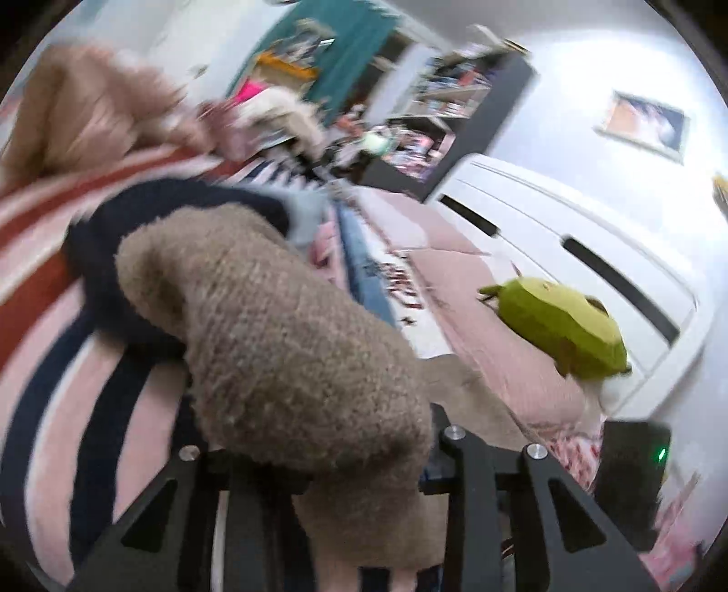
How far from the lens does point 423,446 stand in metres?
0.067

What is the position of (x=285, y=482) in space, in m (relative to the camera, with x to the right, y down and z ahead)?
(-0.021, 0.048, 0.064)

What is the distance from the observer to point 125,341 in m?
0.168

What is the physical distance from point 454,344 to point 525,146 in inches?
52.53

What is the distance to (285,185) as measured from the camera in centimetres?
94.5

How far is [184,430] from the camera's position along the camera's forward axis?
164 millimetres

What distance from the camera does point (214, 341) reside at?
2.11 inches

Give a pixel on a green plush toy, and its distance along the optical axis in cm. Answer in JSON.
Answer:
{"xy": [564, 328], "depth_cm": 45.0}

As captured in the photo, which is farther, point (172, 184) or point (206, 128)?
point (206, 128)

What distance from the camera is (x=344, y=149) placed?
1788 millimetres

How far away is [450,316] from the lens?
0.563m

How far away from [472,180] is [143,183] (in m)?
1.390

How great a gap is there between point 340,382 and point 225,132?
1002 mm

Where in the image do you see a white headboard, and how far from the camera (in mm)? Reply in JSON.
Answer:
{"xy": [569, 237], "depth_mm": 727}

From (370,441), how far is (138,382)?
0.708 ft

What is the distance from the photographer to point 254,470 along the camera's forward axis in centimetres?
6.0

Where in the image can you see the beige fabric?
(291, 346)

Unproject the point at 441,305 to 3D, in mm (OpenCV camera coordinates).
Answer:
(173, -5, 602)

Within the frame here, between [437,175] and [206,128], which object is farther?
[437,175]

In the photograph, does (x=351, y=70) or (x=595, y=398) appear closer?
(x=595, y=398)
